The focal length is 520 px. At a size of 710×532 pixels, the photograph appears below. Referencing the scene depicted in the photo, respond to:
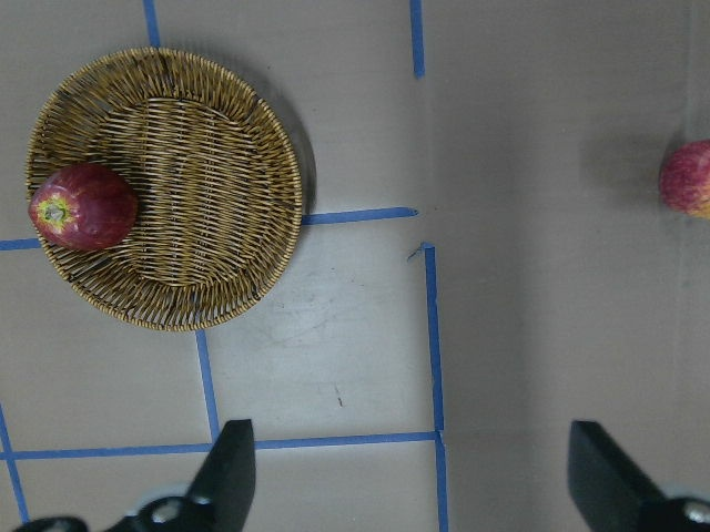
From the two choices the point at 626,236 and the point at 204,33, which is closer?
the point at 204,33

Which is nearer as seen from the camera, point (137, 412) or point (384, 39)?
point (384, 39)

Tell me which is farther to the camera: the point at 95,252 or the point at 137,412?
the point at 137,412

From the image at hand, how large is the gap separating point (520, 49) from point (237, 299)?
34.1 centimetres

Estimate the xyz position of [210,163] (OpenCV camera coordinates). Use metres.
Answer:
(-0.143, -0.095, 0.481)

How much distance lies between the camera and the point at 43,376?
1.788 ft

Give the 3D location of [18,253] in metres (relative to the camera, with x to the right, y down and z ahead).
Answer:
(-0.345, -0.013, 0.514)

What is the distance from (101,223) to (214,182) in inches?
4.08

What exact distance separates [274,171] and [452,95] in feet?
0.571

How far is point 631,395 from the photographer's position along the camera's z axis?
0.528 metres

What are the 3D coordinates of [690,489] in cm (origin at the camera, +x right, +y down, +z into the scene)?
(34.5, 23.7, 54.6)

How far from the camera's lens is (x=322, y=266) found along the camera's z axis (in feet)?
1.663

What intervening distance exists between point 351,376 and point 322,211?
6.75 inches

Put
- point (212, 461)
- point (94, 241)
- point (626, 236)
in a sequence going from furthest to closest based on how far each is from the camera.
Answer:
point (626, 236), point (94, 241), point (212, 461)

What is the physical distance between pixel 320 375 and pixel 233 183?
21.0cm

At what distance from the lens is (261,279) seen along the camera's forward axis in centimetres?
48.1

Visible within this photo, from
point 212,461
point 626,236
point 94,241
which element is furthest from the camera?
point 626,236

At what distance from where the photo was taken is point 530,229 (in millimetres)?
492

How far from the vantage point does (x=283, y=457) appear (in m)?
0.555

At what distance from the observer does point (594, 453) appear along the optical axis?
0.409 ft

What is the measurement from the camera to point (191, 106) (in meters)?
0.469

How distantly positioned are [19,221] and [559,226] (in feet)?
1.717

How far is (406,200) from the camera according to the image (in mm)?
490
